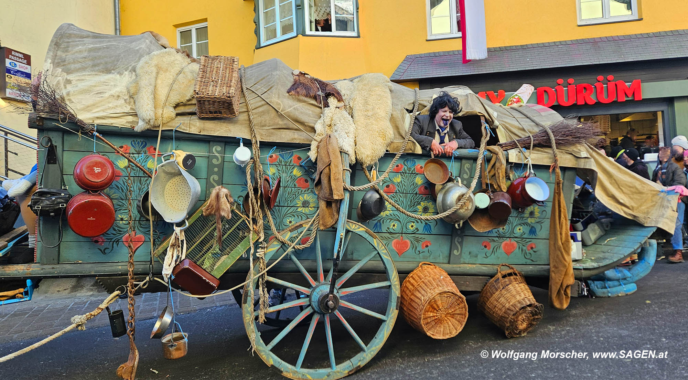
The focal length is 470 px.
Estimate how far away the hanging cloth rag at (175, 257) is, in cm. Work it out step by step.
Edges: (183, 227), (167, 281)
True size ≈ 37.5 cm
Apparent size = √((183 - 167)² + (281 - 227)²) = 56 px
Depth = focal length · true size / apparent size = 470 · 37.5 / 56 = 314.7 cm
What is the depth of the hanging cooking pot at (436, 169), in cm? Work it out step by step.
Edges: (436, 158), (436, 184)
True size ≈ 20.3 cm
Apparent size = 184 - 158 = 26 px
Depth = focal length · true size / apparent size = 470 · 20.3 / 26 = 367.0 cm
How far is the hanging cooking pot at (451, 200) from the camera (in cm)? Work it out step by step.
Edges: (441, 188), (467, 218)
True size ≈ 30.8 cm
Apparent size = √((467 - 441)² + (218 - 188)²) = 40 px
Depth = focal length · true size / apparent size = 470 · 30.8 / 40 = 361.9 cm
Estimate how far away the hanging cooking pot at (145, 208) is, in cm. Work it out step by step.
Edges: (146, 190), (162, 220)
True size ≈ 23.3 cm
Apparent size = √((162 - 146)² + (220 - 190)²) = 34 px
Depth = focal length · true size / apparent size = 470 · 23.3 / 34 = 322.1 cm
